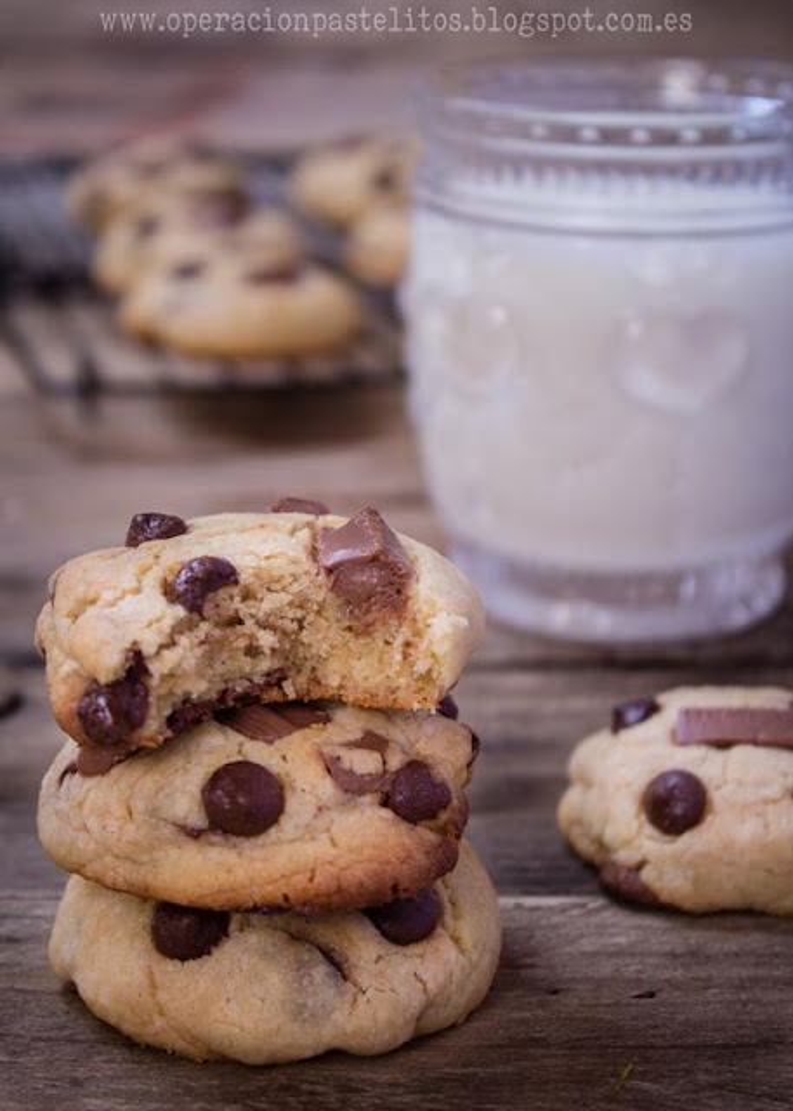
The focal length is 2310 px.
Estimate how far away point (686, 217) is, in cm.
43.0
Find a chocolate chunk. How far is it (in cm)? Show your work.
Pixel: (367, 566)
Edge pixels: (346, 525), (391, 613)
Apparent span = sqrt((391 - 346)**2 + (613 - 525)**2) = 99 px
Actual span ~ 1.4 cm
Depth = focal length * actual span / apparent span = 2310 * 1.4 / 99 = 32.7 cm
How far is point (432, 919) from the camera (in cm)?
34.2
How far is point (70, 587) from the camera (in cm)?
32.9
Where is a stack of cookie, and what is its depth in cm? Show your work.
Pixel: (266, 785)
Edge pixels: (235, 514), (297, 1056)
Apparent span = sqrt((297 - 235)**2 + (1056 - 514)**2) = 546 px
Actual span ~ 7.8 cm
Depth = focal length * actual span / apparent span = 2310 * 7.8 / 546 = 33.0 cm
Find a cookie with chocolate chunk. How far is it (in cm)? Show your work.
Pixel: (280, 971)
Edge pixels: (58, 974), (495, 964)
Apparent span = sqrt((495 - 58)**2 + (974 - 964)**2) = 437 px
Actual span ~ 6.4 cm
Depth = focal length * actual span / apparent span = 2310 * 6.4 / 437 = 33.8 cm
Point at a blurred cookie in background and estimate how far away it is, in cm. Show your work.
Pixel: (148, 179)
Edge pixels: (66, 195), (236, 164)
Apparent span = sqrt((236 - 66)**2 + (195 - 164)**2) = 173 px
Actual span ~ 5.8 cm
Depth = focal length * actual span / apparent span = 2310 * 5.8 / 173 = 77.4 cm
